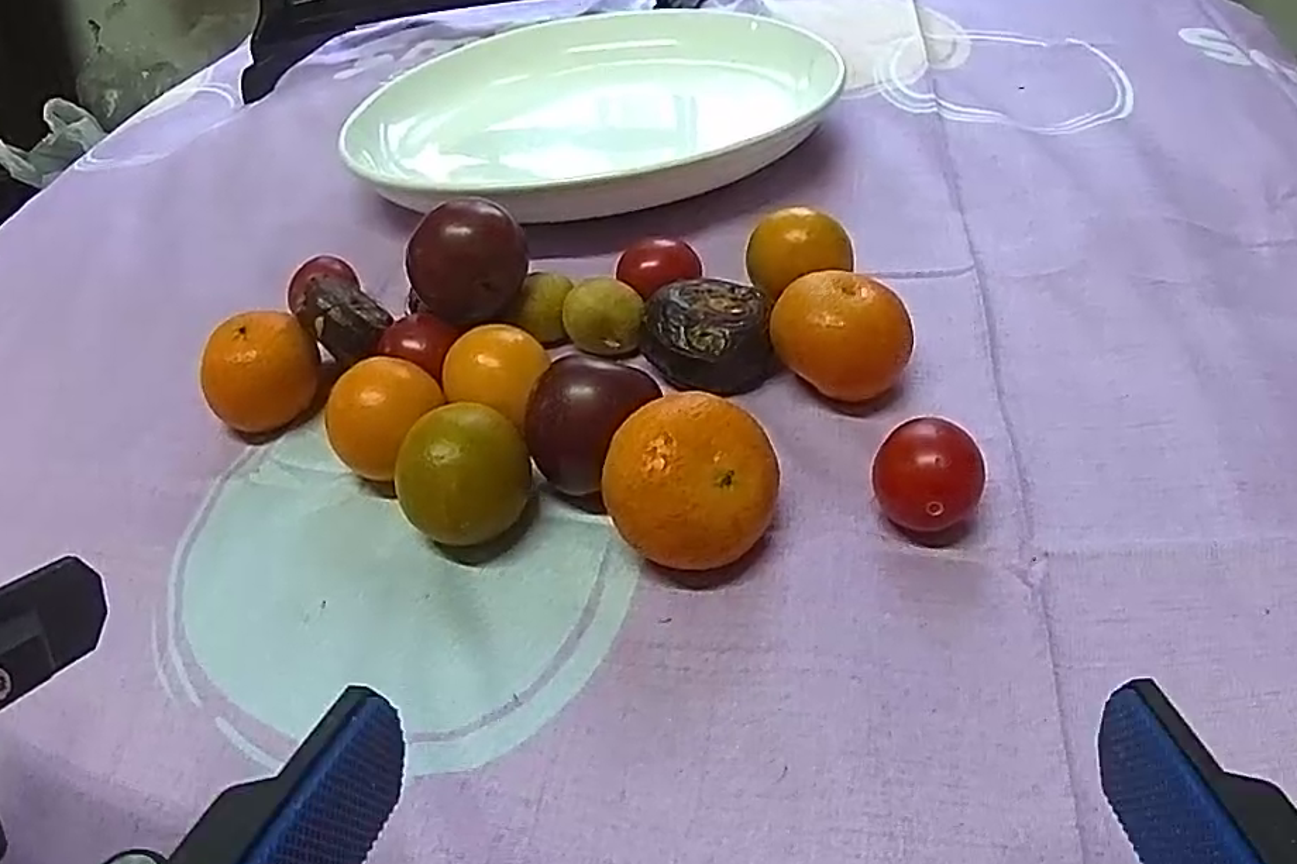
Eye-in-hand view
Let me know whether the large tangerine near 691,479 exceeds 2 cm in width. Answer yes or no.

Yes

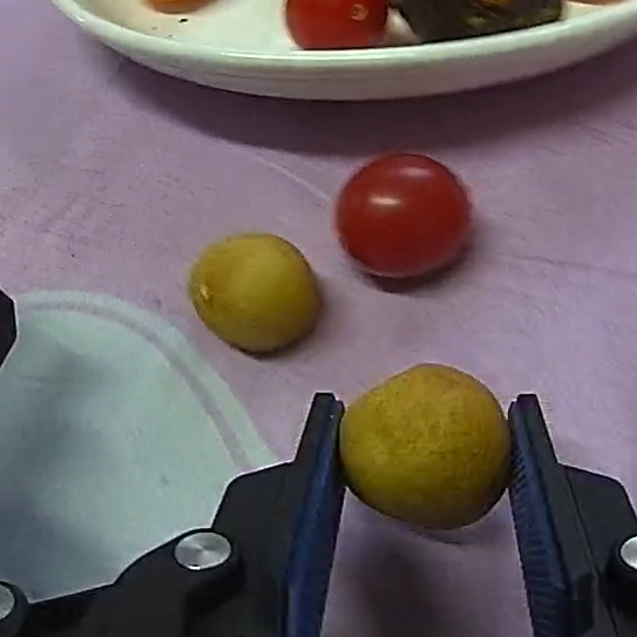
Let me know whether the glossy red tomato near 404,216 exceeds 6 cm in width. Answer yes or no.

No

